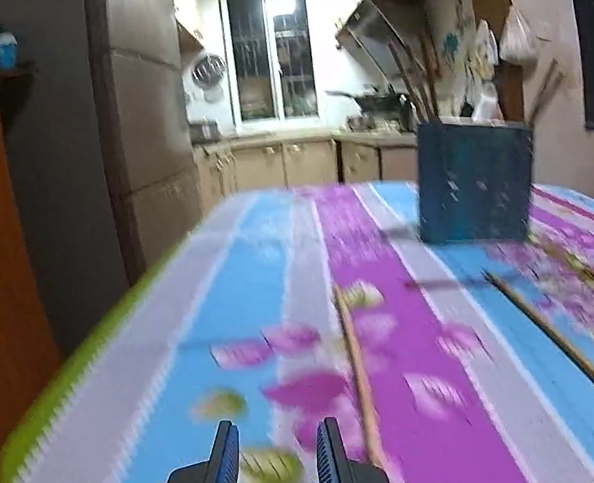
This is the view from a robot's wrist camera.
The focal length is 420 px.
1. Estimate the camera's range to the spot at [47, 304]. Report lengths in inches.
37.6 in.
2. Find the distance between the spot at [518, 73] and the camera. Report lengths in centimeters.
148.4 cm.
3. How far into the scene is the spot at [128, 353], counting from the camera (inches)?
11.3 in.
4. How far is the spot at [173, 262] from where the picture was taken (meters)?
0.482 m.
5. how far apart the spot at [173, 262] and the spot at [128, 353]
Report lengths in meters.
0.205 m.
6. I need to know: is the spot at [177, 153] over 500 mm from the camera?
Yes.
